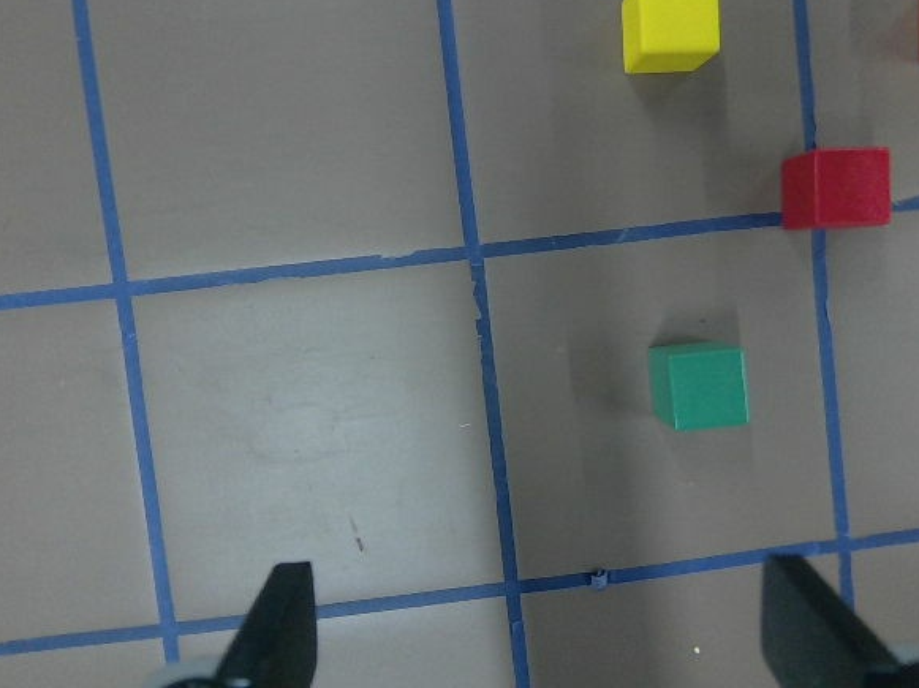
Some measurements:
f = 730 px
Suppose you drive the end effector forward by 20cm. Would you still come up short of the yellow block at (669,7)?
yes
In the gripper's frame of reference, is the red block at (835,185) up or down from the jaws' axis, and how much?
up 4.0in
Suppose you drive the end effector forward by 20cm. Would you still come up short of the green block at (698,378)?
yes
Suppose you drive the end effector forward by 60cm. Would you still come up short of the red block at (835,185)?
no
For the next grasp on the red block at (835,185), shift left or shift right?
right
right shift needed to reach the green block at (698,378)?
yes
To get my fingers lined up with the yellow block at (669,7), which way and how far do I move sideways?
right 4.1in
